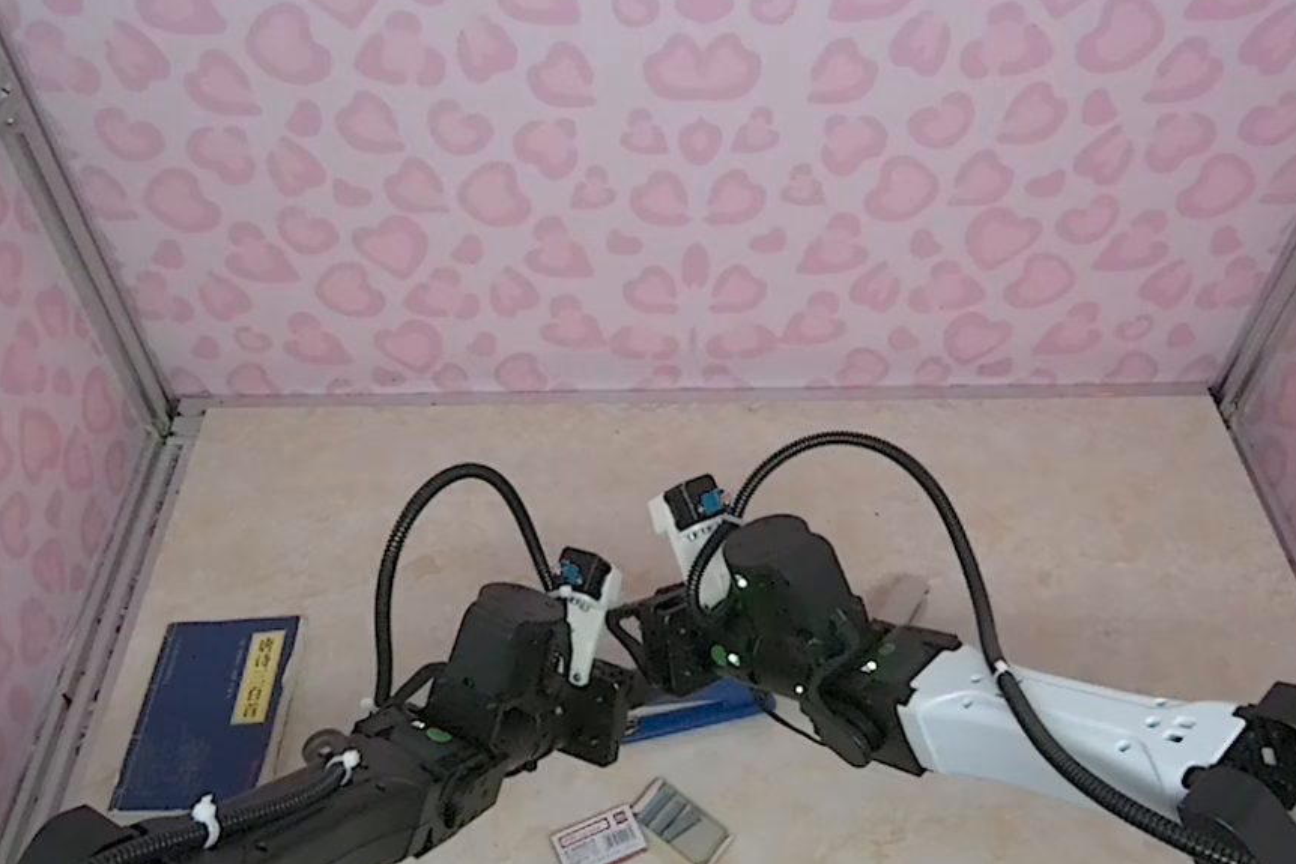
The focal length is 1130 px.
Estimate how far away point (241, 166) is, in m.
1.041
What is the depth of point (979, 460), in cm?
118.8
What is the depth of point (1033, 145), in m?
1.036
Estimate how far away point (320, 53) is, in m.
0.960
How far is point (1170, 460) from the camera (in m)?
1.198
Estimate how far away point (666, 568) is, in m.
1.094
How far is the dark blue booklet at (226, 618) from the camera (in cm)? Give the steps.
Endpoints: (169, 621), (283, 616)
Physical span ~ 10.6 cm
Span in pixels = sqrt((283 - 169)**2 + (621 - 616)**2) = 114 px
Distance = focal length * physical span / span in pixels = 1130 * 10.6 / 114 = 105.1 cm
